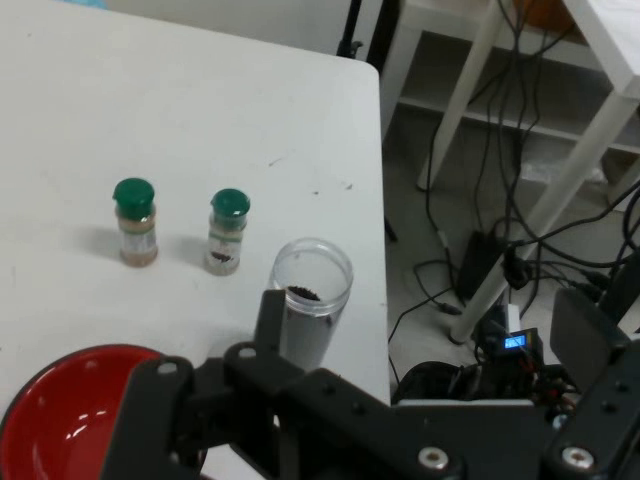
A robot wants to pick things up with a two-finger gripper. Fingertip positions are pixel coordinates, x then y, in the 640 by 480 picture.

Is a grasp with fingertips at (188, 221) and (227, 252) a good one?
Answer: No

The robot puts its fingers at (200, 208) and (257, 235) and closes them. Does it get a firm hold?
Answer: Yes

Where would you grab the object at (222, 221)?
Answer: [[198, 218], [257, 225]]

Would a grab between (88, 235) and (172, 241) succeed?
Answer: No

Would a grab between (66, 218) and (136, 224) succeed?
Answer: No

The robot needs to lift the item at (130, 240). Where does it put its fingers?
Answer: [[103, 213], [166, 210]]

